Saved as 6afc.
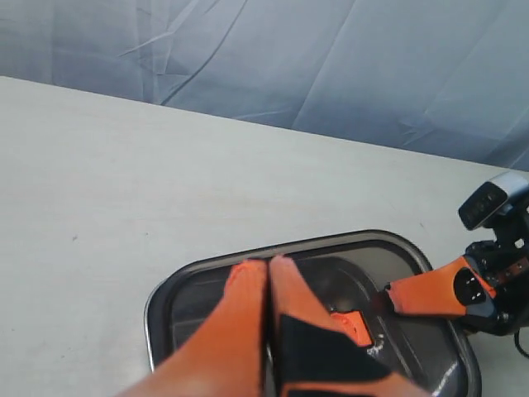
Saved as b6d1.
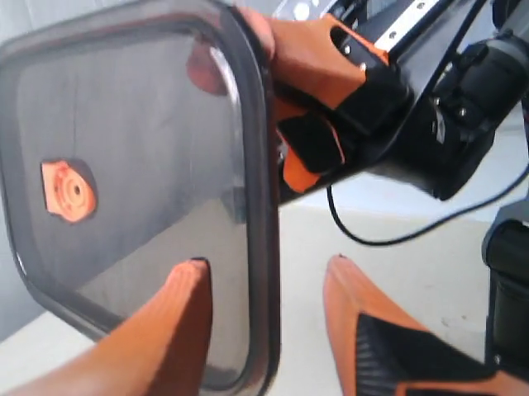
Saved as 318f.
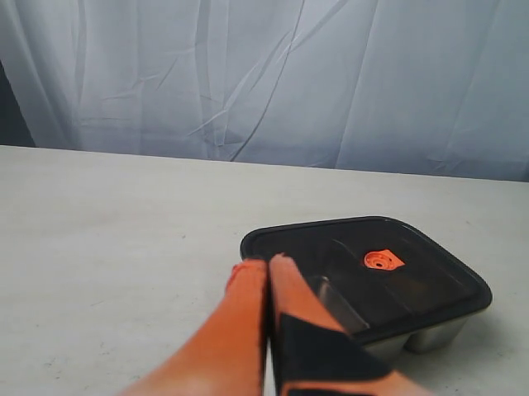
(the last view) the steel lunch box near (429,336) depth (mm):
370
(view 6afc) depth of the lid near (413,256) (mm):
416
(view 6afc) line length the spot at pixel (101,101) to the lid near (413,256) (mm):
424
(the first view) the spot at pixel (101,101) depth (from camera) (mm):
540
